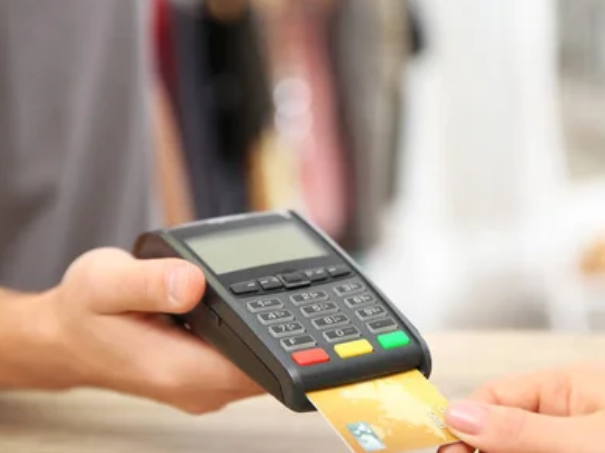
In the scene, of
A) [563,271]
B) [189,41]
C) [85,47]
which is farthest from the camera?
[563,271]

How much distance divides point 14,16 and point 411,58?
1565 mm

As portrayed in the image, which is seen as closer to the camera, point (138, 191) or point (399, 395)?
point (399, 395)

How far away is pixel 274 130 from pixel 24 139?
1275 mm

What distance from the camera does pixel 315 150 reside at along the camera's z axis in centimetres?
250

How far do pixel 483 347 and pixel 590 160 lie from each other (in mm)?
2121

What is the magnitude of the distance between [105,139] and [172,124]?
1.10 meters

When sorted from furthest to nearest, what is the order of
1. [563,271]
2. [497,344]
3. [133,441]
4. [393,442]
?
[563,271], [497,344], [133,441], [393,442]

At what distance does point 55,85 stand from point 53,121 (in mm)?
37

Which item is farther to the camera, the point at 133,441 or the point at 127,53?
the point at 127,53

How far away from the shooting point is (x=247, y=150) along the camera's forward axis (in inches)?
93.0

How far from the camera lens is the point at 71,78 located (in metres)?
1.17

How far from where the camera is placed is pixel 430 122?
10.1ft

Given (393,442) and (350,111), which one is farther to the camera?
(350,111)

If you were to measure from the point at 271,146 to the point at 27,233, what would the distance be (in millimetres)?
1262

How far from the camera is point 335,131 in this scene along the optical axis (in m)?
2.51

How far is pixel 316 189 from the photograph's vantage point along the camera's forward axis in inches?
98.9

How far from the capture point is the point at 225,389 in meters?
0.66

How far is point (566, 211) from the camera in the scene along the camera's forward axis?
9.54ft

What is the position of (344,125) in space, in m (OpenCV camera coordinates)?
(0.09, -0.22, 2.50)

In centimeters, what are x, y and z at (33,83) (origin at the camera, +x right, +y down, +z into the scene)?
(-26, -14, 114)

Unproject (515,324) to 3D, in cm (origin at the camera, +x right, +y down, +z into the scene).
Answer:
(59, 27, 317)

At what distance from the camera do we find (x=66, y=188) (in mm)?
1182
